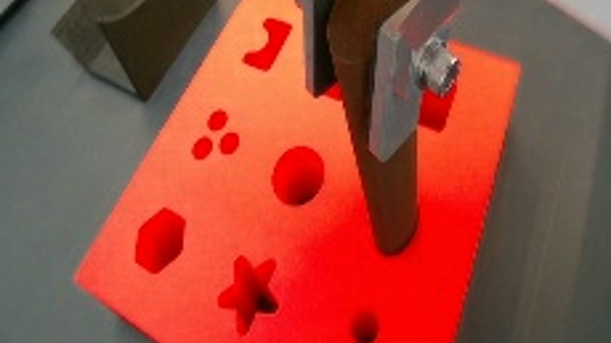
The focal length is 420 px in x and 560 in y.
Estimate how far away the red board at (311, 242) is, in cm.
27.1
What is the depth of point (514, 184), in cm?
31.0
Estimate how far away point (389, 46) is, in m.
0.112
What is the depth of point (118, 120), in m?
0.389
